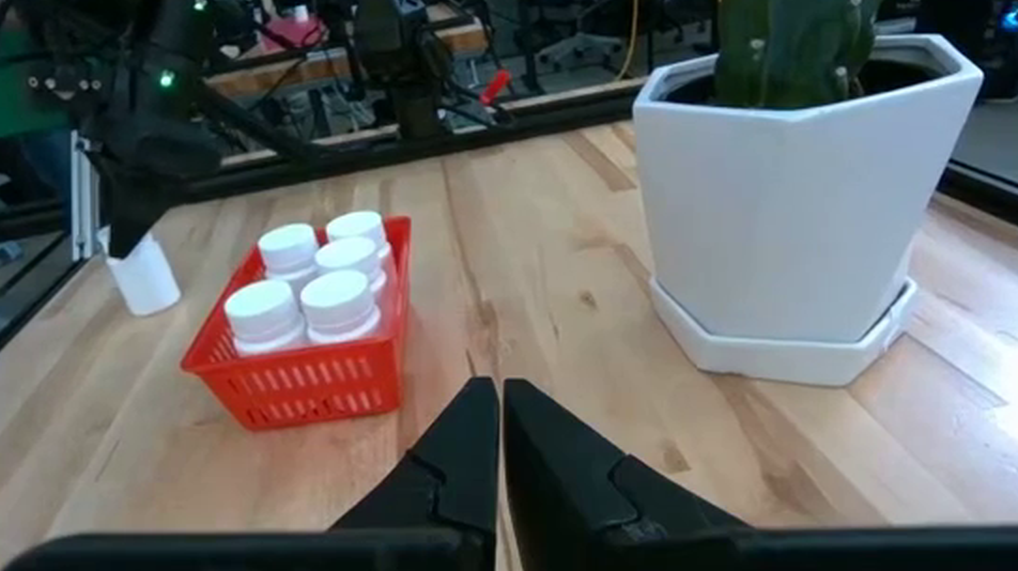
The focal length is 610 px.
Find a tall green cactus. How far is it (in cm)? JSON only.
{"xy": [797, 15], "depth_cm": 24.4}
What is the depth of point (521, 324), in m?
0.39
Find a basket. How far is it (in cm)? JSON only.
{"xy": [316, 384], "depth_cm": 31.5}
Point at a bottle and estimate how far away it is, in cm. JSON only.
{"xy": [340, 310], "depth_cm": 30.2}
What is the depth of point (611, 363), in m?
0.34
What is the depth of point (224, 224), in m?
0.64
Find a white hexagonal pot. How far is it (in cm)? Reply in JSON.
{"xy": [787, 190], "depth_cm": 24.5}
